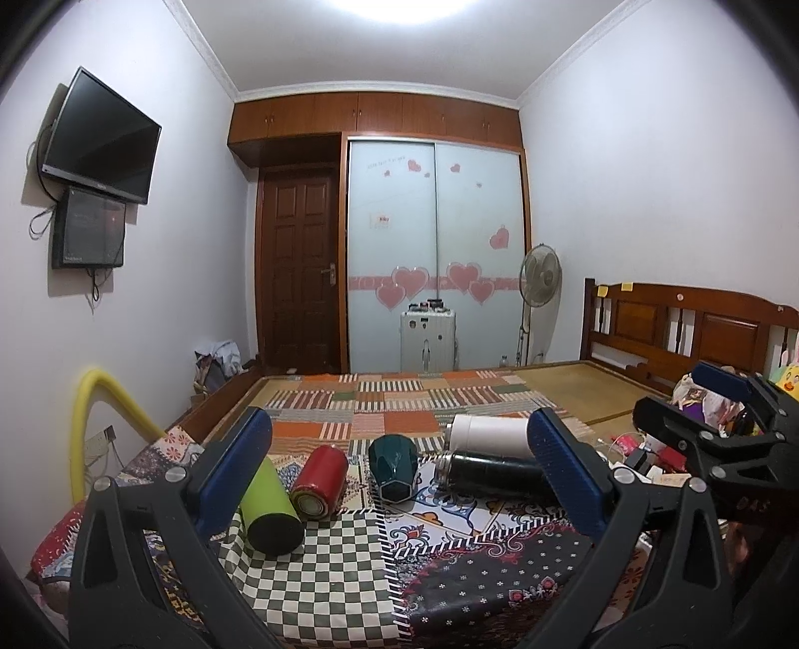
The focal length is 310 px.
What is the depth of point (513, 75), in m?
1.742
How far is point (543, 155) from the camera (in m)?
2.000
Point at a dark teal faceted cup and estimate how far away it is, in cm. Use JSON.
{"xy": [394, 467], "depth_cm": 37.0}
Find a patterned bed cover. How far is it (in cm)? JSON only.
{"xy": [339, 564], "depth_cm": 24.7}
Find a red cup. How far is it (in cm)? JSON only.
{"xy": [318, 477], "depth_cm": 34.2}
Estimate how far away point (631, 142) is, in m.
1.073
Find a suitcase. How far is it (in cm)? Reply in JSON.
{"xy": [428, 340], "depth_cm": 201.4}
